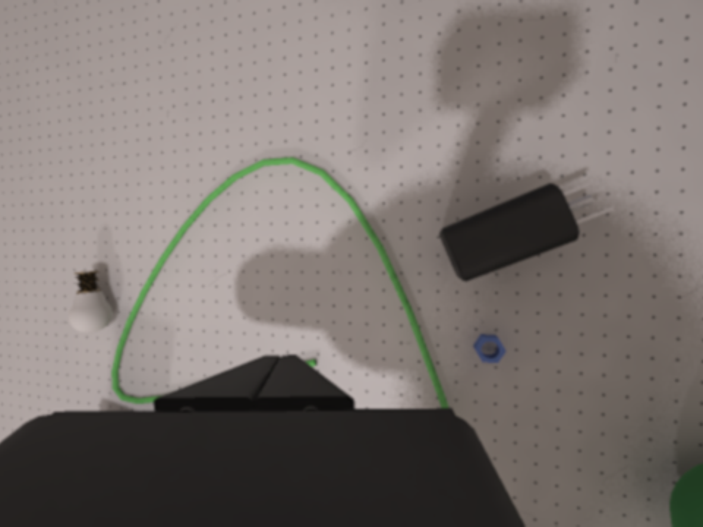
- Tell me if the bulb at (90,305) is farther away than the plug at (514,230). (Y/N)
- Y
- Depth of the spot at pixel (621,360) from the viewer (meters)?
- 0.162m
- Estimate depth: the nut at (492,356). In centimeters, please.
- 17.1cm
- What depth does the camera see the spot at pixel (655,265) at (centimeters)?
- 15.8cm
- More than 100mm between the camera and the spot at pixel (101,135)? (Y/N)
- Y
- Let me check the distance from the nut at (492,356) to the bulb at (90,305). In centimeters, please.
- 24.3cm
